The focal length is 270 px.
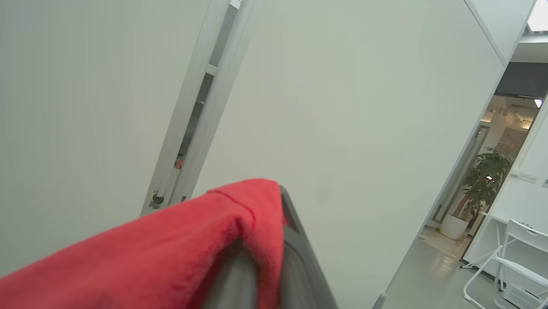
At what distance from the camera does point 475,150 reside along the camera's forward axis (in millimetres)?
4037

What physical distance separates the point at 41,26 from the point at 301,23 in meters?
0.433

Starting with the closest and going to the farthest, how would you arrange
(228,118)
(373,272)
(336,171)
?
(228,118), (336,171), (373,272)

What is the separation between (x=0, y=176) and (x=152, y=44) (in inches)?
12.29

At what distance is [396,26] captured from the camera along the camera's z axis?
2.228 feet

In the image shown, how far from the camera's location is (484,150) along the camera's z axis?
12.978 ft

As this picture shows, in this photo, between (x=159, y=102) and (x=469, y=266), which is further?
(x=469, y=266)

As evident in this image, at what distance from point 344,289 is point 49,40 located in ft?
3.423

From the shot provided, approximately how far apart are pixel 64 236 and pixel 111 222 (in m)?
0.079

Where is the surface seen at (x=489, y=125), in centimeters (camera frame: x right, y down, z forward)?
(315.0, -42.2, 401.4)

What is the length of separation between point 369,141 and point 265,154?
0.329 meters

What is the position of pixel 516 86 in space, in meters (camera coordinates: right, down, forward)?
(3.102, -0.866, 3.516)

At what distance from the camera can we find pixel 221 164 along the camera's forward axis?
558mm

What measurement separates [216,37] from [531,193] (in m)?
3.544

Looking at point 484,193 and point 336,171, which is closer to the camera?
point 336,171

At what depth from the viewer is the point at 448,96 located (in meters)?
0.899

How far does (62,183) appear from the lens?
1.370 ft

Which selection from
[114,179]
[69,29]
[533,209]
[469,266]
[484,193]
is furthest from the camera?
[484,193]

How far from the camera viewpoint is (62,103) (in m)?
0.389

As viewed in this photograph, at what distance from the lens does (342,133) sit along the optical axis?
0.701 meters

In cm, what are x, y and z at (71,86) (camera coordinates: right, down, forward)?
(-30.9, -10.4, 39.0)

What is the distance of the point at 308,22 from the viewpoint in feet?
1.818
